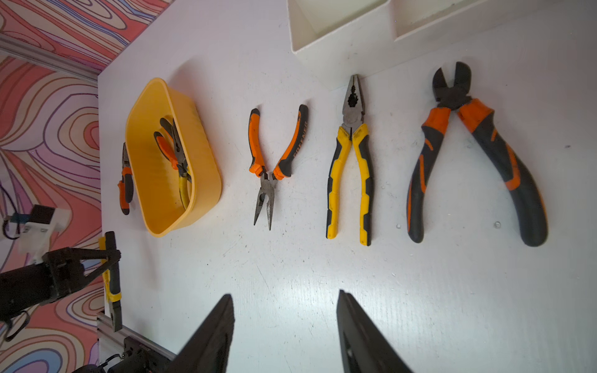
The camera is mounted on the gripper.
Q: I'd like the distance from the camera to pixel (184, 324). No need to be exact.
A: 42 centimetres
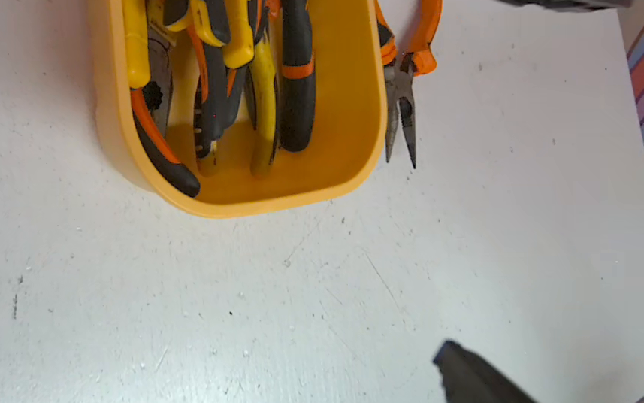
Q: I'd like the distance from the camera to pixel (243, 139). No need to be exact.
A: 30 centimetres
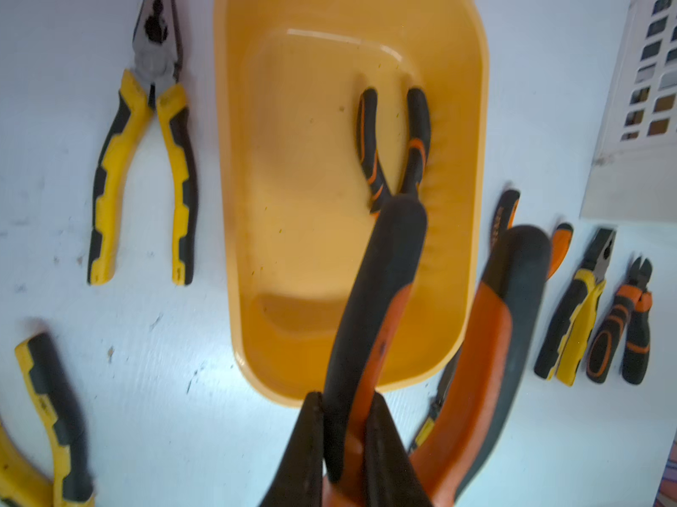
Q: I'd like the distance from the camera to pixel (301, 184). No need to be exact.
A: 22 centimetres
